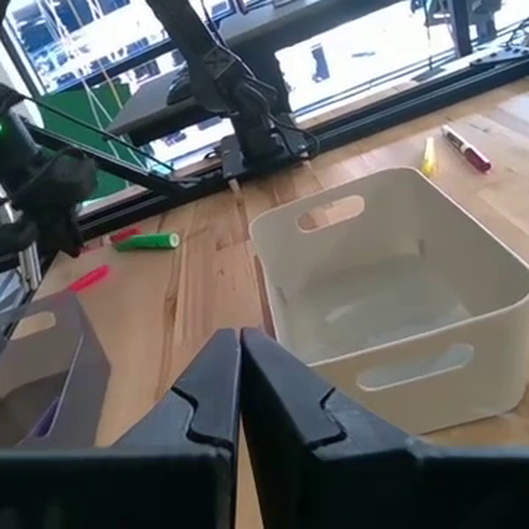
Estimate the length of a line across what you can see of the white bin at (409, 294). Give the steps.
Real span ~ 21.6 cm
Opposite edges: (287, 204), (519, 401)
Apparent span = sqrt((519 - 287)**2 + (401 - 204)**2) = 304 px
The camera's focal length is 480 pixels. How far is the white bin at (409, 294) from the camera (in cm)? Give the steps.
Depth = focal length * real span / apparent span = 480 * 21.6 / 304 = 34.1 cm
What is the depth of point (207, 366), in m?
0.083
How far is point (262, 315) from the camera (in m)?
0.428
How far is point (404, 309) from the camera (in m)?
0.359
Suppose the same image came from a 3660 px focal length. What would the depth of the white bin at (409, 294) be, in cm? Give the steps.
Depth = focal length * real span / apparent span = 3660 * 21.6 / 304 = 260.1 cm
